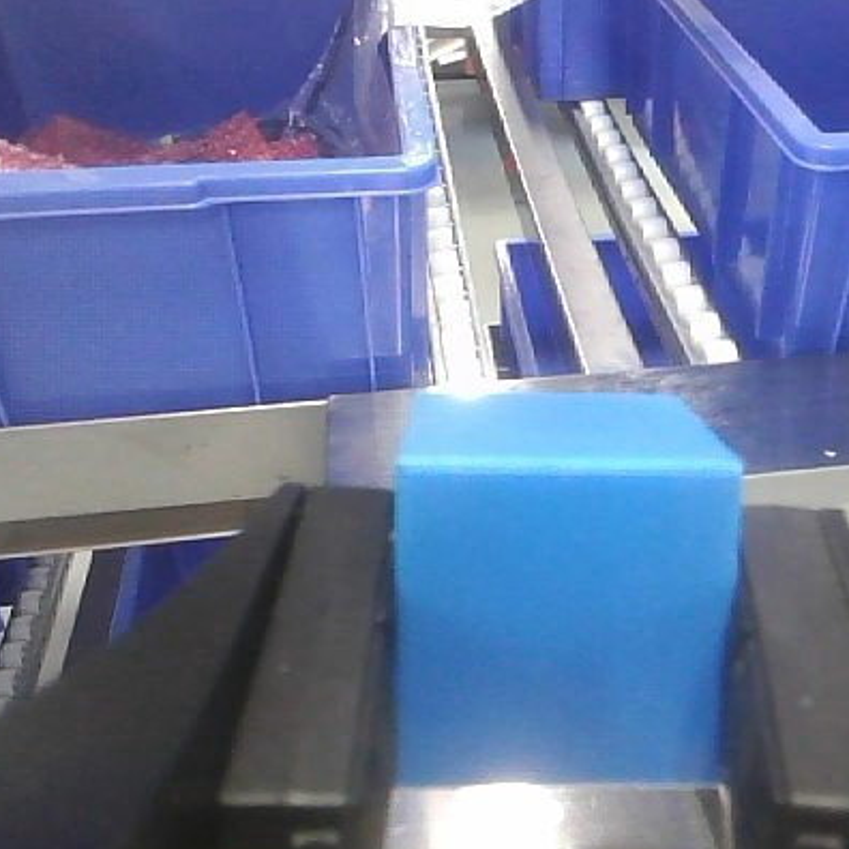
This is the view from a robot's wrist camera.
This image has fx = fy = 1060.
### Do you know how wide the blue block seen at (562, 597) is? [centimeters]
3.3

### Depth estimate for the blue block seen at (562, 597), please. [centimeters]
10.2

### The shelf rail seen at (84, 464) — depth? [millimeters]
599

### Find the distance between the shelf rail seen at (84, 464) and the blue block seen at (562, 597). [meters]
0.560

